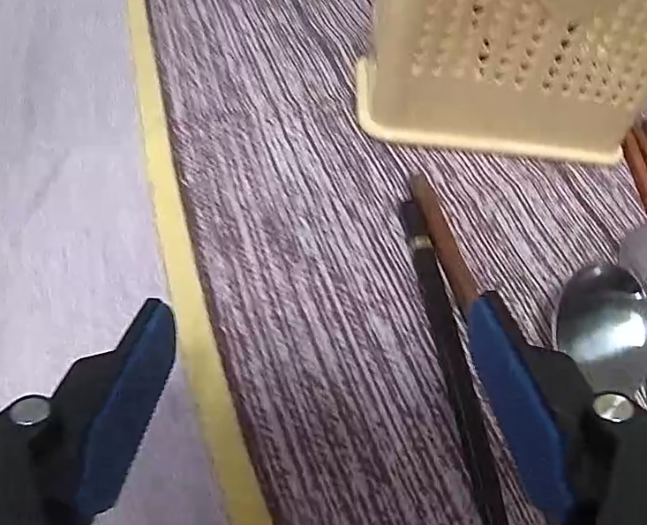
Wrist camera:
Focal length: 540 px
distance from camera to the surface at (154, 21), in centimetres? Tell me briefly.
Answer:
Roughly 25.9 cm from the viewpoint.
Estimate the distance between the camera and the surface at (45, 319). (Unit: centimetres) Answer in a sentence.
Answer:
Its depth is about 15.6 cm.
depth from camera for the surface at (183, 384)
(Unit: centimetres) Tell me briefly.
Answer:
15.2 cm, roughly.
How far off is the surface at (45, 319) from the surface at (154, 21), in centimetres? Tell me briefly.
Answer:
~18.0 cm
Estimate the camera's range to the surface at (169, 471). (Unit: centimetres) Tell me briefly.
Answer:
Somewhere near 13.7 cm.
Need depth of the surface at (368, 5) from the camera. (Unit: centimetres) Tell me briefly.
Answer:
About 29.1 cm.
Along the viewing direction, how far away is the surface at (182, 460), in centimetres? Tell me briefly.
Answer:
About 13.9 cm from the camera.
